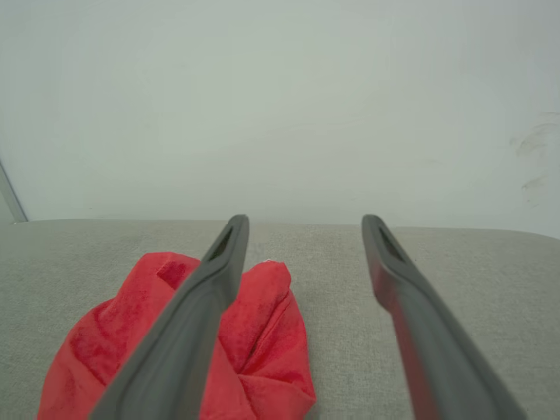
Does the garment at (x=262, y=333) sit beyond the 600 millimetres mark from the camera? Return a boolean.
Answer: False
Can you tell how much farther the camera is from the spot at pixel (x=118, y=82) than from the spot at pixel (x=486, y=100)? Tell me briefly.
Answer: Something like 171 millimetres.
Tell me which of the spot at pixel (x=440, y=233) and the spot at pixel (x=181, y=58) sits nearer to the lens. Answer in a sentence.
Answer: The spot at pixel (x=440, y=233) is closer to the camera.
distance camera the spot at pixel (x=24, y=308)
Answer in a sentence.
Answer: I'd estimate 336 millimetres.
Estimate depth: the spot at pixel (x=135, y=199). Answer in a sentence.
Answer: It's about 808 millimetres away.
